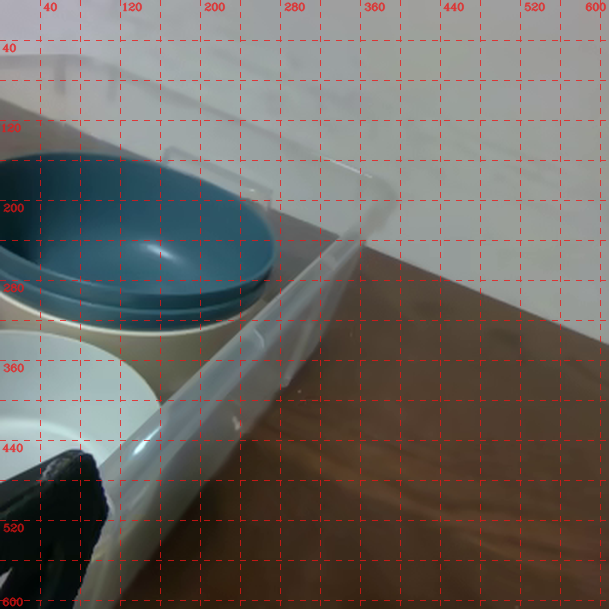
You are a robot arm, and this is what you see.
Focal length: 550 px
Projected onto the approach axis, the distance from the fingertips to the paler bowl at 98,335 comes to 16 cm.
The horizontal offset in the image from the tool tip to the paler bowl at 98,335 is 12 cm left.
